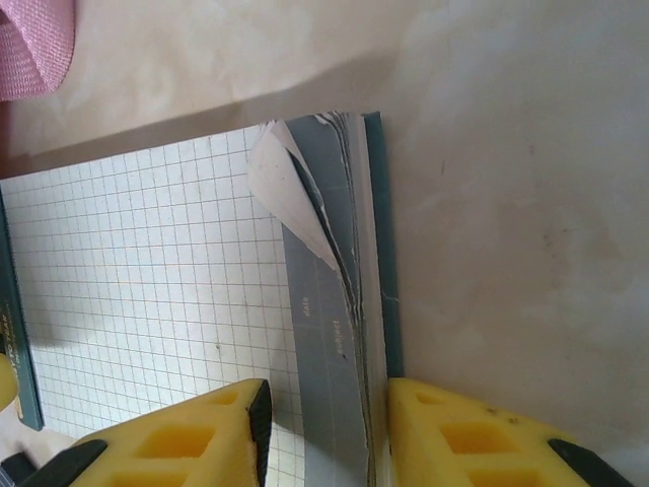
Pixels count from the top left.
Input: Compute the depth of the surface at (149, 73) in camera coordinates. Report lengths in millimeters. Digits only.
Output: 115
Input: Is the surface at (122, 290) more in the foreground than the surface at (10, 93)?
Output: yes
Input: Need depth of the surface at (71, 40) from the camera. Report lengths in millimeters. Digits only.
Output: 127
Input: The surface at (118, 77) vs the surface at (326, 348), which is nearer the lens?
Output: surface at (326, 348)
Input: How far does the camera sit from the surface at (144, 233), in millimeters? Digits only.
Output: 109
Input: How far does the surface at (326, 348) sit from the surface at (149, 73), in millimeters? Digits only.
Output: 93
